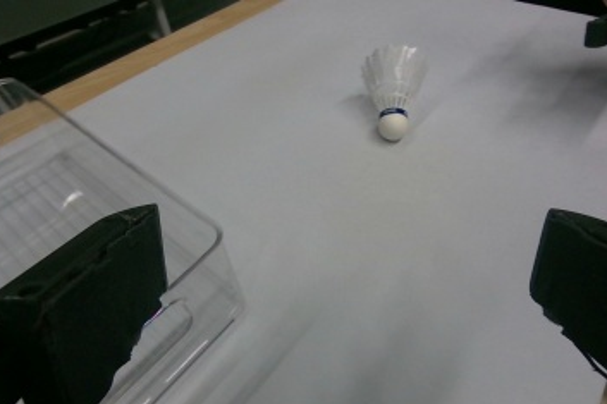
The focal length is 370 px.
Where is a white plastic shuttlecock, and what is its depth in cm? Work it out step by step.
Position in the image: (394, 66)
Edge pixels: (394, 47), (394, 140)
Size in the image = 140 − 47 = 93 px
Real size ≈ 8.5 cm
Distance = focal length × real size ÷ size in the image = 370 × 8.5 ÷ 93 = 33.8 cm
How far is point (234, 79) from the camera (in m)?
0.405
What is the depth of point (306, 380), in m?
0.210
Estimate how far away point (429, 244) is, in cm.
26.5
